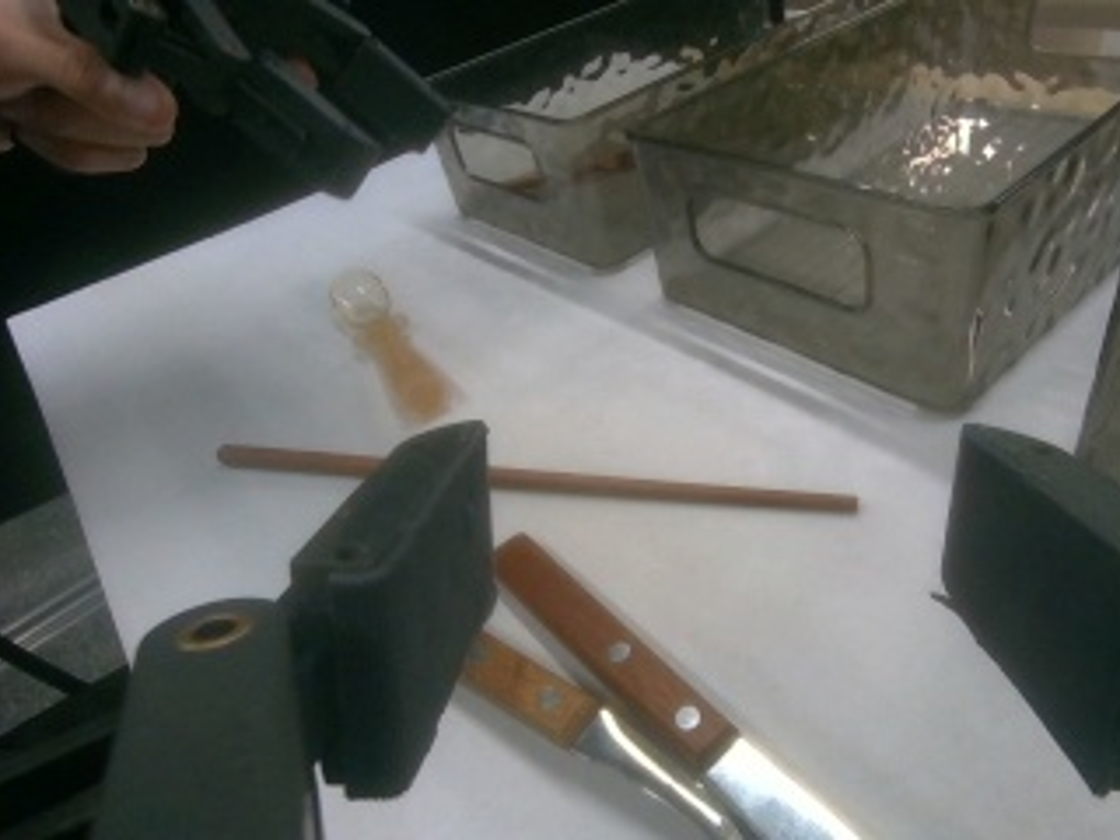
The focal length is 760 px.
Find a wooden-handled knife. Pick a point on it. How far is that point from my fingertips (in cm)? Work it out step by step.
Where the fingertips would meet: at (709, 478), depth ≈ 11.2 cm
Wooden-handled knife: at (768, 799), depth ≈ 16.5 cm
Ahead = object depth - fingertip depth = 16.5 - 11.2 = 5.3 cm
Right of the fingertips ≈ 1.7 cm
Down from the fingertips ≈ 7.4 cm
Total distance = √(ahead² + right² + down²) = √(5.3² + 1.7² + 7.4²) = 9.3 cm
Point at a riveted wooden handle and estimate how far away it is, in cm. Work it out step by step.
Location: (691, 726)
Edge pixels: (593, 671), (631, 630)
Apparent size = √((631 - 593)² + (671 - 630)²) = 56 px
Physical size ≈ 1.4 cm
Depth = focal length · physical size / apparent size = 760 · 1.4 / 56 = 19.0 cm
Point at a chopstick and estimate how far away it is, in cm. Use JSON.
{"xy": [309, 463], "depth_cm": 29.7}
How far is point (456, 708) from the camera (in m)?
0.21
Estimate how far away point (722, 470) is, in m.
0.26
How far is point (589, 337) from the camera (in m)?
0.34
